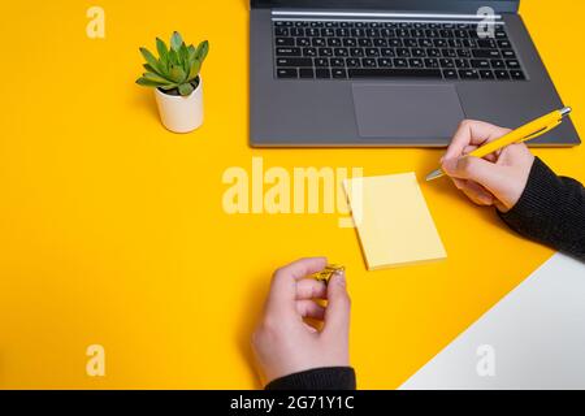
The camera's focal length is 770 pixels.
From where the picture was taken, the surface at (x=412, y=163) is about 784 millimetres away.
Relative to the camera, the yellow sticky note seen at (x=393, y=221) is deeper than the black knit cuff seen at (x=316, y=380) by 100 millimetres.
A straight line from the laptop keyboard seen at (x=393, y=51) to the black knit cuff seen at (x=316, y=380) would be 395 millimetres long.
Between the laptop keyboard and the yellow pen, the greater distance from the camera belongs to the laptop keyboard.
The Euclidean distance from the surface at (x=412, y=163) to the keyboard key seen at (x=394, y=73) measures 115 millimetres.
